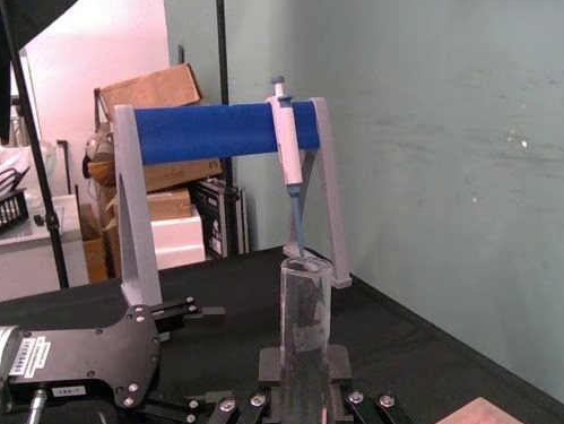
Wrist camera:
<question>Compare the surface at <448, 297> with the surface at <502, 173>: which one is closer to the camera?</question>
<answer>the surface at <502, 173></answer>
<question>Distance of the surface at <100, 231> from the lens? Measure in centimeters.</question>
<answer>210.2 cm</answer>
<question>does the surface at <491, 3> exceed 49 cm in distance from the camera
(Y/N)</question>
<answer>Y</answer>
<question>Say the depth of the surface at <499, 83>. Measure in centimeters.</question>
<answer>73.6 cm</answer>
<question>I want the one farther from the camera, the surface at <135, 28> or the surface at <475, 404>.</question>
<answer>the surface at <135, 28></answer>
